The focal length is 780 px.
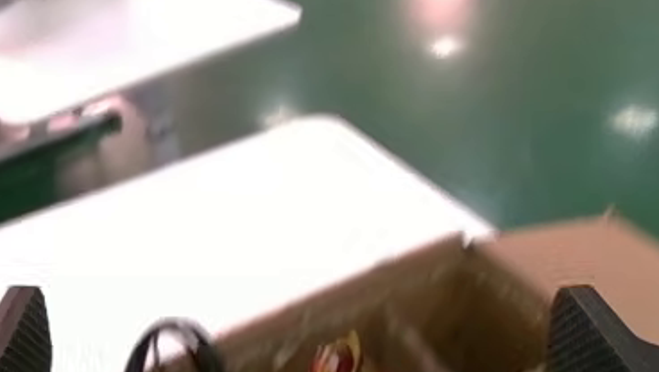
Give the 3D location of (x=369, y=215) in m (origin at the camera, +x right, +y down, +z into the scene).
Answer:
(0.048, 0.038, 0.984)

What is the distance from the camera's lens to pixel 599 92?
2.622 meters

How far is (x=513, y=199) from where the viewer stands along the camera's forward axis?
2.164 m

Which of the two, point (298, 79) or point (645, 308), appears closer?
point (645, 308)

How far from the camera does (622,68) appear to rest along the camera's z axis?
2.734m

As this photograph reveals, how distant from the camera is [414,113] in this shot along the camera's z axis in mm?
2559

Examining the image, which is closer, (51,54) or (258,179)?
(258,179)

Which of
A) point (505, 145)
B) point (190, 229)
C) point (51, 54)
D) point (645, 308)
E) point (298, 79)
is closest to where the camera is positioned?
point (645, 308)

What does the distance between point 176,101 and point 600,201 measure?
1405 mm

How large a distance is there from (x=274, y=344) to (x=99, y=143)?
2182 mm

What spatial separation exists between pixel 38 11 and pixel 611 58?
1946 millimetres

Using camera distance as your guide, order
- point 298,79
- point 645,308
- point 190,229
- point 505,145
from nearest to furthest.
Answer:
point 645,308 < point 190,229 < point 505,145 < point 298,79

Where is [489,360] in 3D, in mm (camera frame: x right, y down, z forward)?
(101, 111, 501)

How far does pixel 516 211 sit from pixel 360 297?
5.652ft

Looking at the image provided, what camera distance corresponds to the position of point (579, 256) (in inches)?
19.50

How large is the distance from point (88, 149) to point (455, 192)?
115.3 cm

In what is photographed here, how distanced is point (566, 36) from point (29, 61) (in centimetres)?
209.1

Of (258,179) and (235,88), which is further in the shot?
(235,88)

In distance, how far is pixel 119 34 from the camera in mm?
1494

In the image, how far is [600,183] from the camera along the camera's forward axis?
2.208 m

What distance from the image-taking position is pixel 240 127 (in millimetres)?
2542

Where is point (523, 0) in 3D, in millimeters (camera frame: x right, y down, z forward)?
(744, -713, 3232)

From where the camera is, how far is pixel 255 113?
2.611 meters
